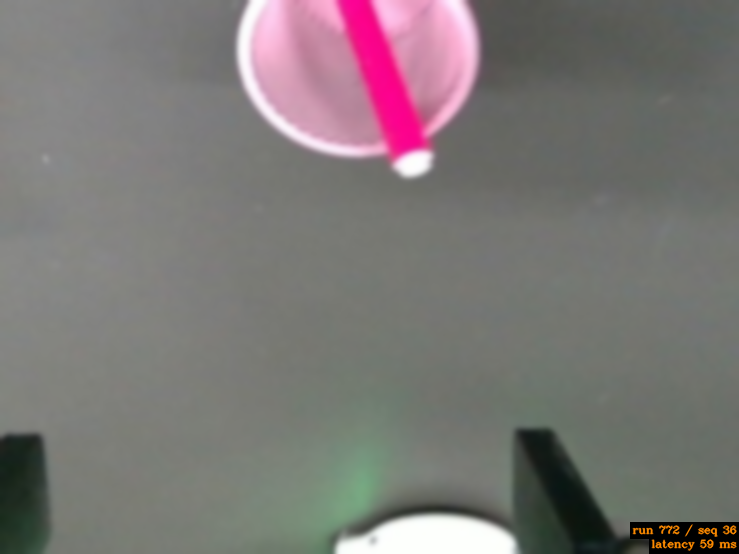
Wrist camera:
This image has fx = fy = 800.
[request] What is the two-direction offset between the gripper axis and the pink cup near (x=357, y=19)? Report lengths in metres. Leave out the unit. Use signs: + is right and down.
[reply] (0.02, -0.11)
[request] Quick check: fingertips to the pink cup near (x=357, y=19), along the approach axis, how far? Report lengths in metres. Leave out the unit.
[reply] 0.17
